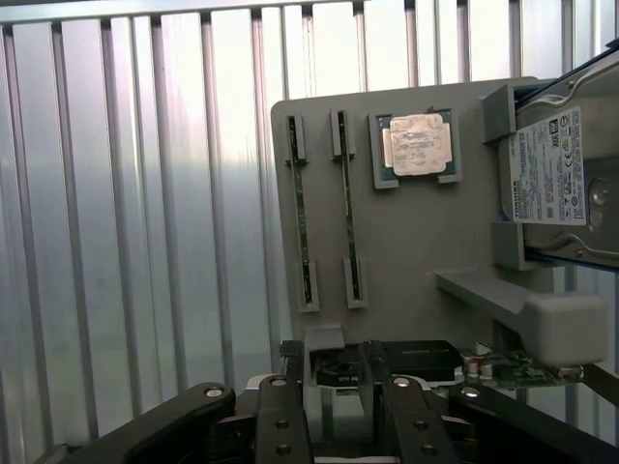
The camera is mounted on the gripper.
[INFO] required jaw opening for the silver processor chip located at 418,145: 0.048 m.
